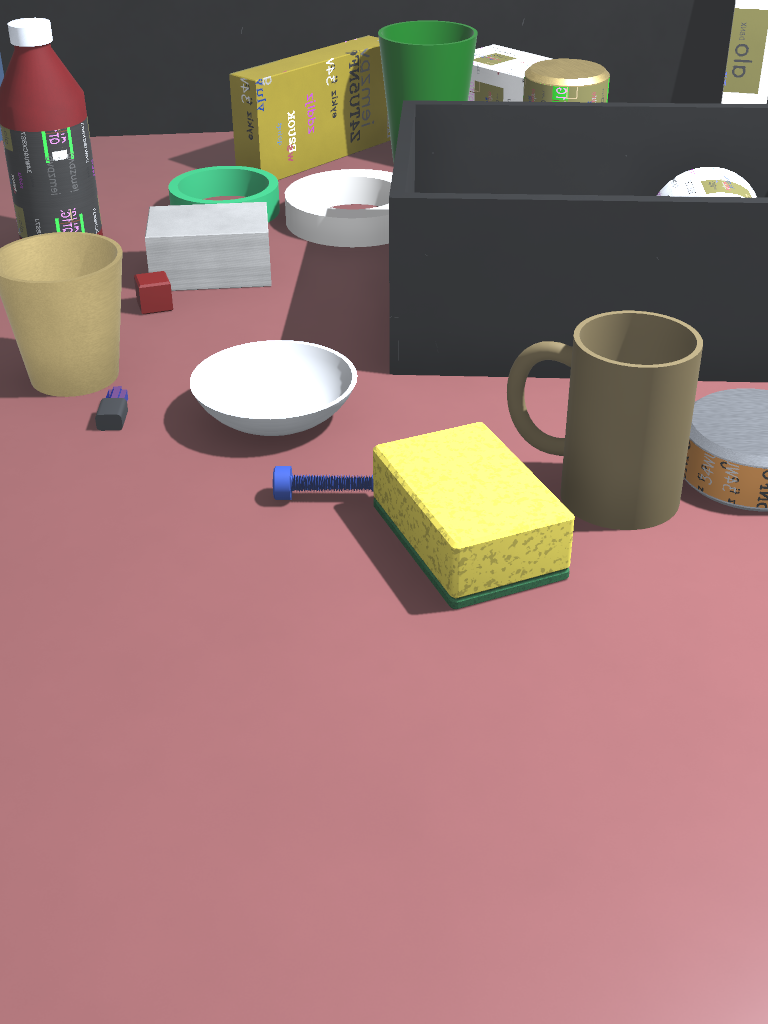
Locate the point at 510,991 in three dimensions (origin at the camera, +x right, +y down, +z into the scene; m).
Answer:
(0.045, 0.170, 0.458)

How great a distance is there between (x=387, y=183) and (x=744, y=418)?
1.525 ft

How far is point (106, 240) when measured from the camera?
821 millimetres

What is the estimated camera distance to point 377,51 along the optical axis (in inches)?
46.57

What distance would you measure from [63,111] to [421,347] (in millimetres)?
338

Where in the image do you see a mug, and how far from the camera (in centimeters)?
[619,415], 65.8 centimeters

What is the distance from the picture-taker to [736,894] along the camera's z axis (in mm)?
493

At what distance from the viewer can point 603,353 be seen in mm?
704

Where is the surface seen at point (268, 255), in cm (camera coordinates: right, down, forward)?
(-8.5, -18.8, 94.7)

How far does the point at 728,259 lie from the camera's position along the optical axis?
788mm

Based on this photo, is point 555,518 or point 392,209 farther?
point 392,209

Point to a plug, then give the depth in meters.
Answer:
(112, 410), 0.784 meters

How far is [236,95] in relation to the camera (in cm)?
111.2

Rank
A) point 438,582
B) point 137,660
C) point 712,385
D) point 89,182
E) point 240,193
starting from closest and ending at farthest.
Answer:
point 137,660, point 438,582, point 712,385, point 89,182, point 240,193

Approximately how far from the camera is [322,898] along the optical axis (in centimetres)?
49.2

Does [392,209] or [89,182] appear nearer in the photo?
[392,209]

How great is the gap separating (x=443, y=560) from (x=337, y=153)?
0.67 m

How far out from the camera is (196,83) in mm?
1372

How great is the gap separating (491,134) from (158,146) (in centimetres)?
41.8
